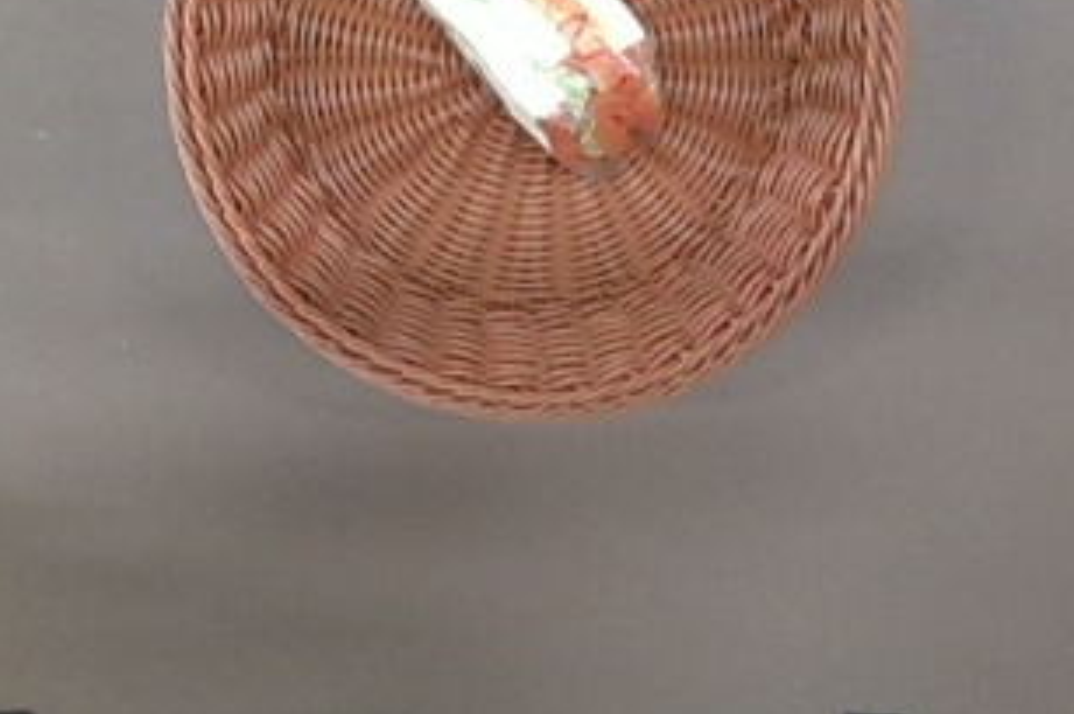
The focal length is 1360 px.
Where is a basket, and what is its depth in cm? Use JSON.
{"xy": [369, 180], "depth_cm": 59.0}
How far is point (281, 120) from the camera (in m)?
0.582
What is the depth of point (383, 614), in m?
0.653
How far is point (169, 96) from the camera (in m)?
0.538
